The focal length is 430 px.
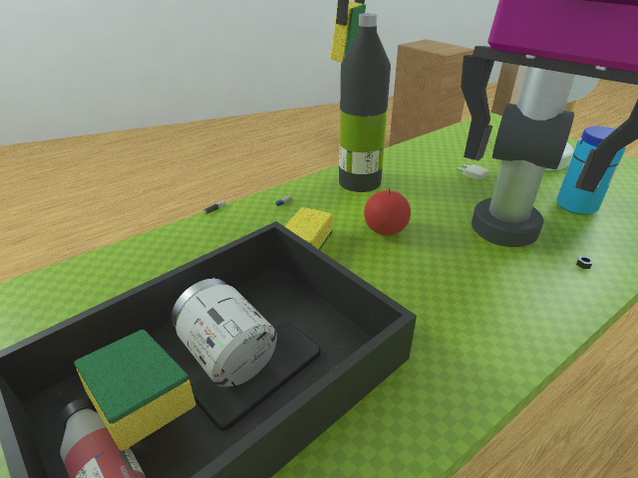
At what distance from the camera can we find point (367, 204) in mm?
711

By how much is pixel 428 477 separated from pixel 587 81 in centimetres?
77.3

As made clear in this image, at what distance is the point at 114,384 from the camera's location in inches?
15.59

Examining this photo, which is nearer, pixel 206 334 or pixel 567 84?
pixel 206 334

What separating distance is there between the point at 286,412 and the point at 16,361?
0.982ft

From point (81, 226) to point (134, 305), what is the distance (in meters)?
1.579

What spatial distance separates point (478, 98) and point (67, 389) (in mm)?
517

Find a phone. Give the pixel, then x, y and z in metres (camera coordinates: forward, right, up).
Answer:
[261, 384], at (0.481, -0.065, -0.165)

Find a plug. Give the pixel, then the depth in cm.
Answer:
(474, 171), 88.5 cm

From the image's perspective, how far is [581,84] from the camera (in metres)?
0.811

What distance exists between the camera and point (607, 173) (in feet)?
2.363

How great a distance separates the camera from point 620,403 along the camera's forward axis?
1142 mm

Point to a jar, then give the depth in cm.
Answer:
[223,332], 43.8 cm

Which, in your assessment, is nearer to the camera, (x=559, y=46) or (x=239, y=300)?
(x=559, y=46)

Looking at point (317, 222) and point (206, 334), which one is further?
point (317, 222)

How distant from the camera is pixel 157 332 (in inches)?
21.94

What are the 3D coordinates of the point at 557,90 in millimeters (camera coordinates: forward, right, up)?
(585, 327, 204)

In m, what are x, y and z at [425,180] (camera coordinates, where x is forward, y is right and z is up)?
(0.887, 0.221, 0.121)

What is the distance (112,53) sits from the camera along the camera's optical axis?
98.86 inches

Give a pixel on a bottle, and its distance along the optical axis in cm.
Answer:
[93, 446], 38.1 cm

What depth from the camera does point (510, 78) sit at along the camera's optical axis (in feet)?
7.239
